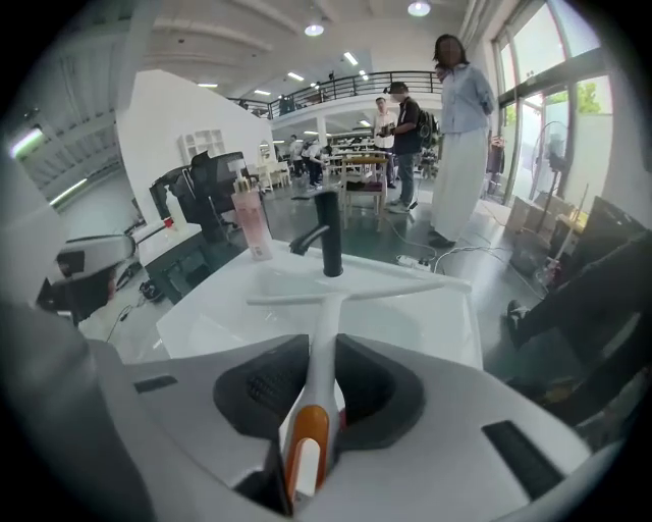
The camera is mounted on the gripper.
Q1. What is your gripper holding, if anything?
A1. a white and orange squeegee-like tool

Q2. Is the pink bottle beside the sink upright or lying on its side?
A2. upright

Q3. depth check: the spot at <198, 322> vs the spot at <219, 143>, which is farther
A3. Looks like the spot at <219, 143>.

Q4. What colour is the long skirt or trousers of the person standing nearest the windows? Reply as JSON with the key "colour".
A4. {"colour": "white"}

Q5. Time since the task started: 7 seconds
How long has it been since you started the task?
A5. It has been 7 seconds since I started the task.

